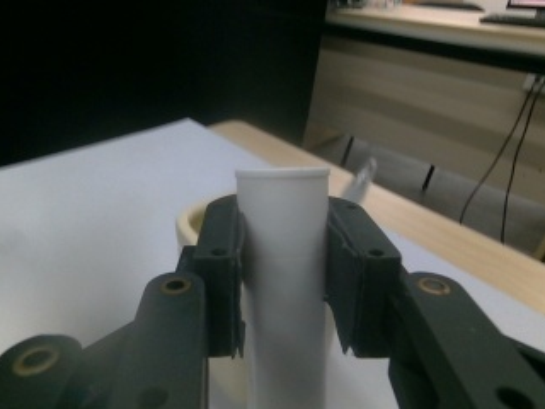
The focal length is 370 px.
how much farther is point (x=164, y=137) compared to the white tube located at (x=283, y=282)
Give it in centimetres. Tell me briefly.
46.0 centimetres.
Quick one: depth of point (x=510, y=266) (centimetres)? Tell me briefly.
Depth: 38.3 centimetres.
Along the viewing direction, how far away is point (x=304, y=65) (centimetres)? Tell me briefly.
119.8 centimetres or so.
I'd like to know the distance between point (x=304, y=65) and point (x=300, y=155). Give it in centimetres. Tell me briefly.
Just about 73.6 centimetres.
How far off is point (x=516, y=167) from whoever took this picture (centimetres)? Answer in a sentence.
I'd say 124.9 centimetres.
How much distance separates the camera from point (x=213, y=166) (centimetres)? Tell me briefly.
Roughly 48.2 centimetres.
